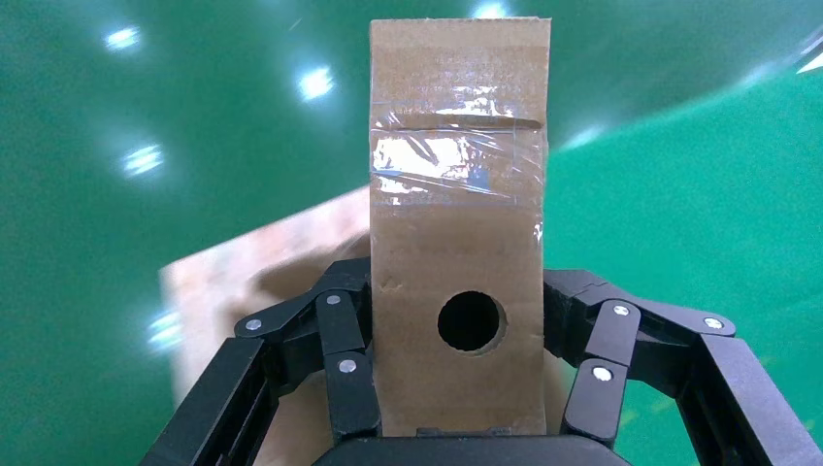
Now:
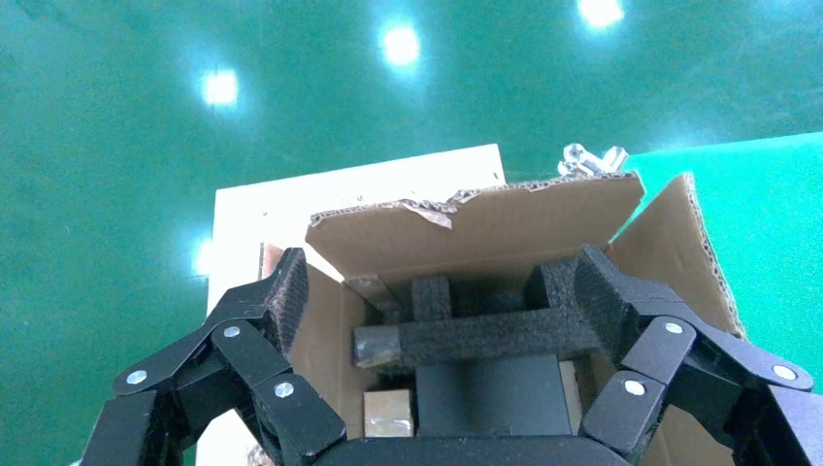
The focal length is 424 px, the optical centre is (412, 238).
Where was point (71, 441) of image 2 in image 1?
out of view
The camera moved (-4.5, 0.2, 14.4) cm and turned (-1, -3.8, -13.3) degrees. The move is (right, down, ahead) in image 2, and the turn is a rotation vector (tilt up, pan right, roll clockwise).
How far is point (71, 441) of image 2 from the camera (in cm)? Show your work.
Same point in image 1: out of view, so can't triangulate
Depth by eye: about 47.6 cm
